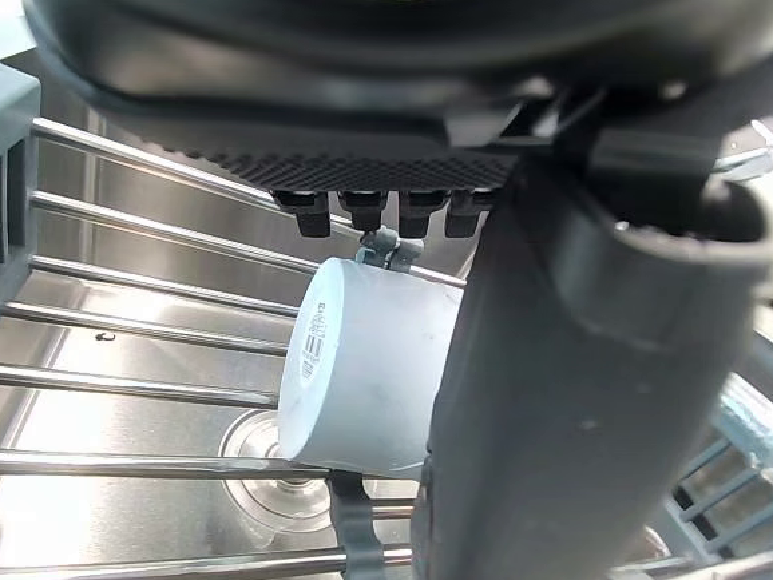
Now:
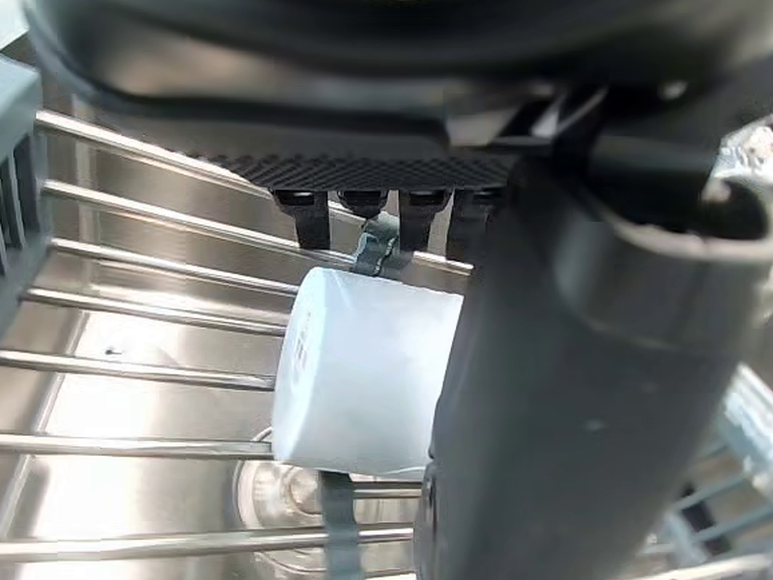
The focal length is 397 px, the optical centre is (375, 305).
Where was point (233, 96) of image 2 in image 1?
on the gripper
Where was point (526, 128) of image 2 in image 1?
on the gripper
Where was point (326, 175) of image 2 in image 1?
on the gripper
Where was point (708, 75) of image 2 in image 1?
on the gripper
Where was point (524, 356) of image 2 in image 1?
on the gripper
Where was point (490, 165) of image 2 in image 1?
on the gripper
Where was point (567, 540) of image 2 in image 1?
on the gripper
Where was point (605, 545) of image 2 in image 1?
on the gripper
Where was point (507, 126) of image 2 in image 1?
on the gripper
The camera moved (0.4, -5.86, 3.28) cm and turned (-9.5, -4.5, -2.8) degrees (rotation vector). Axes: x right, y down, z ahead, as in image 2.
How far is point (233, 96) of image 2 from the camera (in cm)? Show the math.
In image 1: it moves with the camera, so can't triangulate
Depth ≈ 4.8 cm
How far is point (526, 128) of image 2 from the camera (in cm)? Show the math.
In image 1: it moves with the camera, so can't triangulate
Depth ≈ 5.0 cm
